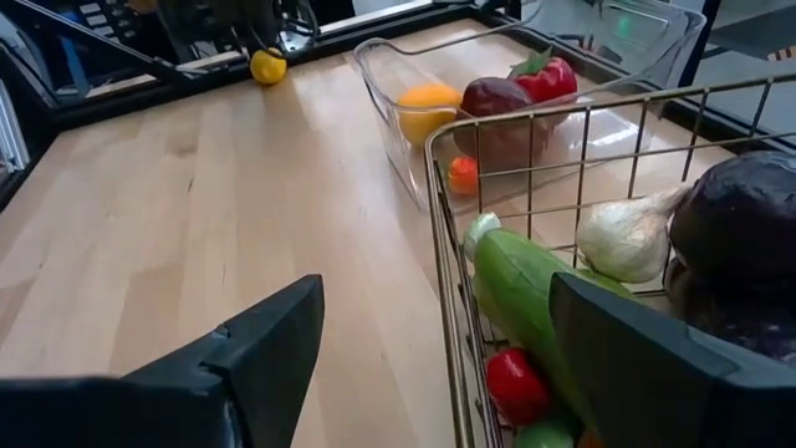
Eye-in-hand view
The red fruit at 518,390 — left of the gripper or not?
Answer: No
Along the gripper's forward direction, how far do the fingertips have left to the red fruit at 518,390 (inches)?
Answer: 1.8
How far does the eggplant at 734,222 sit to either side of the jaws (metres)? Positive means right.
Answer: 0.137
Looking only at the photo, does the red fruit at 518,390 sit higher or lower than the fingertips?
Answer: Lower
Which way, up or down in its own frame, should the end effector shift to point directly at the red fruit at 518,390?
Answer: down
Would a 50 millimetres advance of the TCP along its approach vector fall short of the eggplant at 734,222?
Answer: Yes
